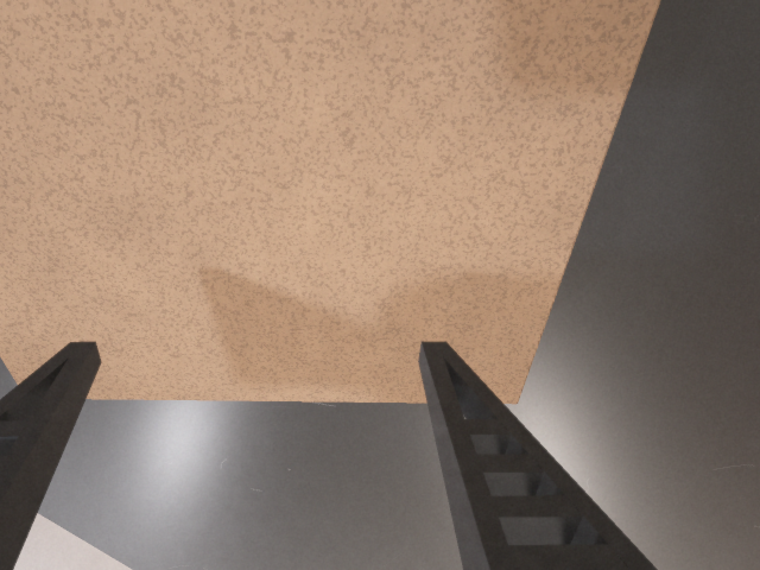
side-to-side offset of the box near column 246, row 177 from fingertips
Left 0.5 centimeters.
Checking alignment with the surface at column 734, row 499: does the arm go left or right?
Right.
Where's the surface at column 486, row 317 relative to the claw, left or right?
Right.
